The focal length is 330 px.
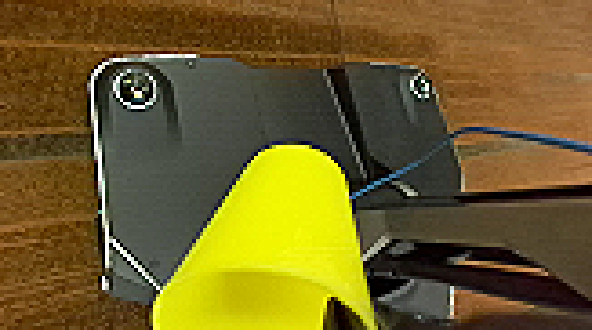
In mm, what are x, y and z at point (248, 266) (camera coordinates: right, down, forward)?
(-15, 32, 102)

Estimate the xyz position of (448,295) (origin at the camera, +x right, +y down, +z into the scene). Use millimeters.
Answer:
(274, 235, 588)

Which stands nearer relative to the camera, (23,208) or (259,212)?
(259,212)

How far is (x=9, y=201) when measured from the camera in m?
0.58

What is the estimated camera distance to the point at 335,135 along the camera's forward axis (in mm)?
613

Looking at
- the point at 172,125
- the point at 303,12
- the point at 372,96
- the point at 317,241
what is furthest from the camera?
the point at 303,12

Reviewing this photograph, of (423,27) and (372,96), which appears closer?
(372,96)

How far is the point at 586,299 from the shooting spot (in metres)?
0.19

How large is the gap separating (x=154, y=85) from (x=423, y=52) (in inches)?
34.13

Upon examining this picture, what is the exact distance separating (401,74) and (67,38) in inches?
26.69

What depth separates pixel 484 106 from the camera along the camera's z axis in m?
1.11

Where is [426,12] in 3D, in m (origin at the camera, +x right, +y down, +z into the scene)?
(0.427, -0.499, 1.077)

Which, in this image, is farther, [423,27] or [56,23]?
[423,27]

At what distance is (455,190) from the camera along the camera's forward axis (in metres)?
0.64

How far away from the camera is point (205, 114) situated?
1.592 feet

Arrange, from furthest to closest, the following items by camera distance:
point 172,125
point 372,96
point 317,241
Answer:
point 372,96 > point 172,125 > point 317,241

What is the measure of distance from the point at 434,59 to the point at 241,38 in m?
0.64

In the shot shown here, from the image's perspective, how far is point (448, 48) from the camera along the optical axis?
42.94 inches

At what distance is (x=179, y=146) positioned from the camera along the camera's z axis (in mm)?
460

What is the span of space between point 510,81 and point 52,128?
54.67 inches

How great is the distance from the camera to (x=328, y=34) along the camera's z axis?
37.64 inches

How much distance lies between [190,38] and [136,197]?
18.94 inches
